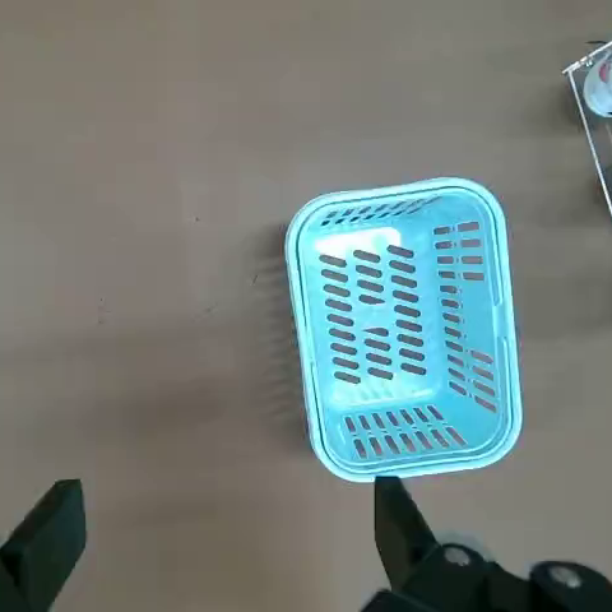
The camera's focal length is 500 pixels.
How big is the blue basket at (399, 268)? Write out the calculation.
Real size: about 26.6 cm
Edge pixels: (388, 188), (426, 473)
Size in the image = sqrt((426 - 388)^2 + (473 - 188)^2) = 288 px
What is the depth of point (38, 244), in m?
0.596
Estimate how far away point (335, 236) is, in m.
0.583
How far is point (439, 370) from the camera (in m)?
0.593
